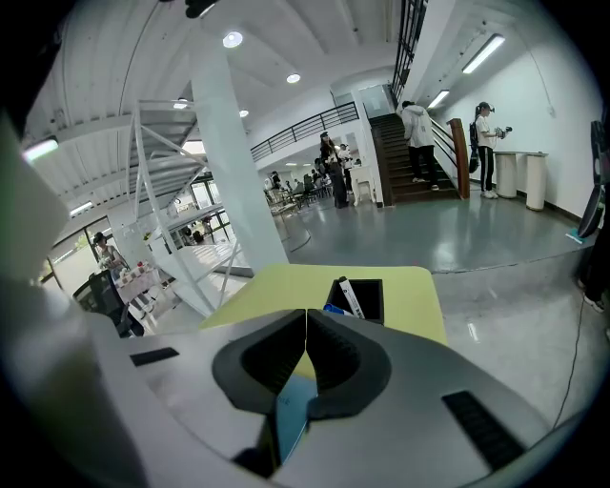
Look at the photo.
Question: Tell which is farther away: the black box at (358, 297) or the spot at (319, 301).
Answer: the spot at (319, 301)

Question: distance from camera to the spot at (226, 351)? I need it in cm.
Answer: 5.1 cm

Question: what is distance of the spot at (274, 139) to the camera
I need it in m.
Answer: 5.188 m

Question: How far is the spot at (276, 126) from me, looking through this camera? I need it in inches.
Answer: 194.0 in

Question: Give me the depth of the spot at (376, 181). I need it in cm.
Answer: 215.2 cm

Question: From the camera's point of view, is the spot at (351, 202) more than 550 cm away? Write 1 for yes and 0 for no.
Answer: 0

